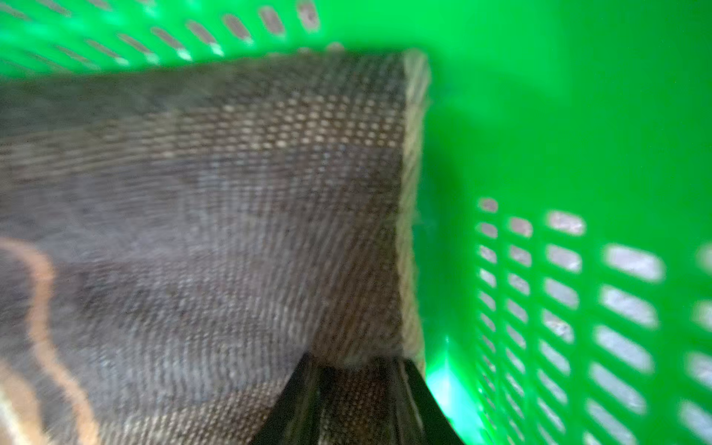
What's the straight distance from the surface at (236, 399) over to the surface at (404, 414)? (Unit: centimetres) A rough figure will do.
7 centimetres

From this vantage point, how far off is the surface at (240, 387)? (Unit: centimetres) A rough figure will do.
10 centimetres

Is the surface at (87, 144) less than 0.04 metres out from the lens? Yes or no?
no

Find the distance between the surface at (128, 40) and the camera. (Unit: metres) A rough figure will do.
0.07 metres

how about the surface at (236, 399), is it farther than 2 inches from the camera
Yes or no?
yes

